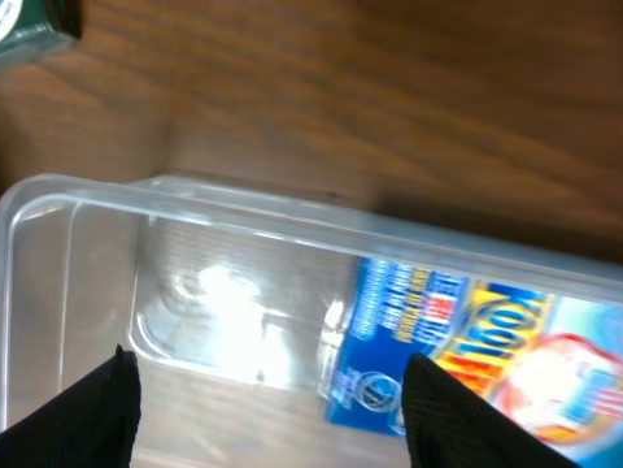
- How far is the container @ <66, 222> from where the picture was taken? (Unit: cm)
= 15.3
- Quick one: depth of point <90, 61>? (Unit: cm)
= 20.1
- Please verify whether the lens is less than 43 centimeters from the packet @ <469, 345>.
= Yep
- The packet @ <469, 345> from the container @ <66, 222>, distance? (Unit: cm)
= 18.3
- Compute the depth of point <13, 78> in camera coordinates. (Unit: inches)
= 7.9
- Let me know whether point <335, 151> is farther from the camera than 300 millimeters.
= Nope
